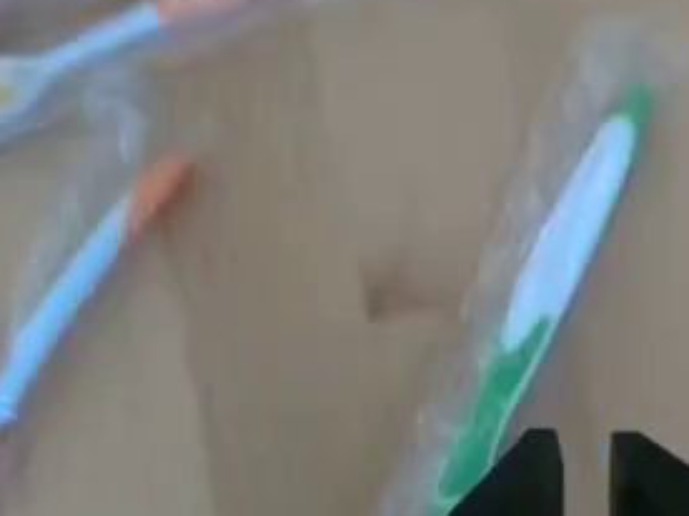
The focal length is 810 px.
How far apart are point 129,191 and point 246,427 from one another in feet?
0.212

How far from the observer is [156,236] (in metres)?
0.216

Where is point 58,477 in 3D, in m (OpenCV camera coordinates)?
(-0.069, 0.054, 0.214)

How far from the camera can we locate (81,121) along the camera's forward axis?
219 millimetres

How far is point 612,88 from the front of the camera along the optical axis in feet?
0.631

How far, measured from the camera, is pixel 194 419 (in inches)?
8.17

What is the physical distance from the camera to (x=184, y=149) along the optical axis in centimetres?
21.5

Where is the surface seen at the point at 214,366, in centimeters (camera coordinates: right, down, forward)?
(-3.1, 2.7, 20.8)

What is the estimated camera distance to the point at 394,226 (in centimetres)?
20.1

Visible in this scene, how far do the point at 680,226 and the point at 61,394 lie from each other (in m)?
0.157

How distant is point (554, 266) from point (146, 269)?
10.1 centimetres

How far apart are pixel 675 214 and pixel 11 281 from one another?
164mm

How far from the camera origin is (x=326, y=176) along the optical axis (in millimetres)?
207

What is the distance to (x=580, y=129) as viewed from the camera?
0.193 metres

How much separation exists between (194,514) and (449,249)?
3.53 inches

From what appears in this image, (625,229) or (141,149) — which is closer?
(625,229)

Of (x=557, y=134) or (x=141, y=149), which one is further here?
(x=141, y=149)

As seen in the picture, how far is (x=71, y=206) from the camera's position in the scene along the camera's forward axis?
219 millimetres

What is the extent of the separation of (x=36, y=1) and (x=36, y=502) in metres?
0.122

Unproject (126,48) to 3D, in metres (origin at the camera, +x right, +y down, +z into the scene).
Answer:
(-0.051, -0.050, 0.218)

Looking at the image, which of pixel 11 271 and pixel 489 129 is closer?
pixel 489 129
